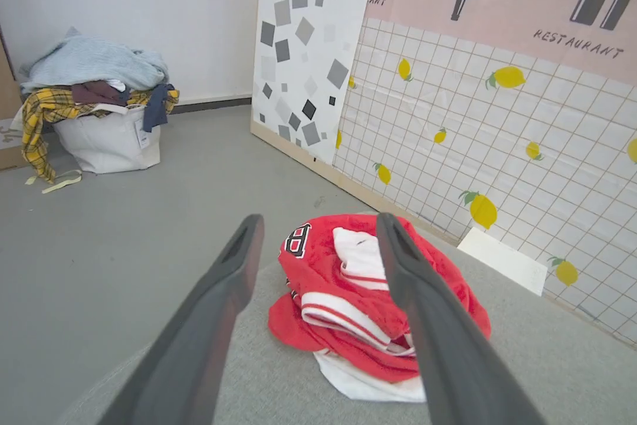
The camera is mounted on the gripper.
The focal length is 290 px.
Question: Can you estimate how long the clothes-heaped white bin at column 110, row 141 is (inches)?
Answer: 13.0

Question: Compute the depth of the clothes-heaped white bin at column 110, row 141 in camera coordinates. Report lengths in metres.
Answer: 1.016

